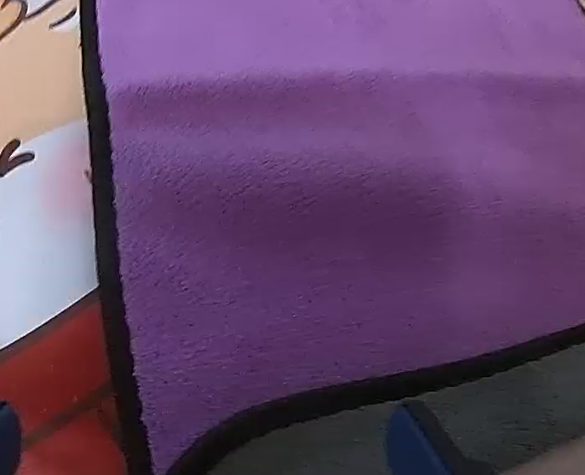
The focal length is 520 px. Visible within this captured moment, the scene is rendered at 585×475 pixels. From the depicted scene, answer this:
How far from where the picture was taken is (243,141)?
0.18m

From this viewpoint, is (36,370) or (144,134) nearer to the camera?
(36,370)

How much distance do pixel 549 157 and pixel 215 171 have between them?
154mm

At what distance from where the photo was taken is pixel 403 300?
0.573 feet

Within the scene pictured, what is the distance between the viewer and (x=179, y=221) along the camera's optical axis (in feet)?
0.54

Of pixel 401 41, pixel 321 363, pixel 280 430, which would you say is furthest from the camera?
pixel 401 41

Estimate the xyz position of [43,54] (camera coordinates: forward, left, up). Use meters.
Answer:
(0.175, 0.094, 0.074)

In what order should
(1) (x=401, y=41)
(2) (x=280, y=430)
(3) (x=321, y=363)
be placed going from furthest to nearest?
(1) (x=401, y=41), (3) (x=321, y=363), (2) (x=280, y=430)

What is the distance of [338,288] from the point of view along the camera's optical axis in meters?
0.17

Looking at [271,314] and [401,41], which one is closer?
[271,314]

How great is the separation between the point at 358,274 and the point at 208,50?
10.0cm

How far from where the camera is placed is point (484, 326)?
180 millimetres

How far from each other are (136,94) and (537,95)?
7.35 inches

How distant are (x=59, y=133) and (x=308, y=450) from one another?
0.442 ft

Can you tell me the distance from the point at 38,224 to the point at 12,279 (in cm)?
2.0

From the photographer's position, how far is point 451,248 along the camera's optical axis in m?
0.19

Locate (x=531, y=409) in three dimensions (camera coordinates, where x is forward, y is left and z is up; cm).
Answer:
(16.9, -9.1, -6.1)

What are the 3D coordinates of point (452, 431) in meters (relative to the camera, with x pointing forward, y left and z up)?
(0.158, -0.055, -0.062)

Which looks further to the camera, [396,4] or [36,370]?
[396,4]

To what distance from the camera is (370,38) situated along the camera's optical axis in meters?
0.21

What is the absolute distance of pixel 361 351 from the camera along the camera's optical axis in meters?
0.17

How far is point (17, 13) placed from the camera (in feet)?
0.58

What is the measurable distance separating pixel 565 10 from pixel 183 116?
248 mm
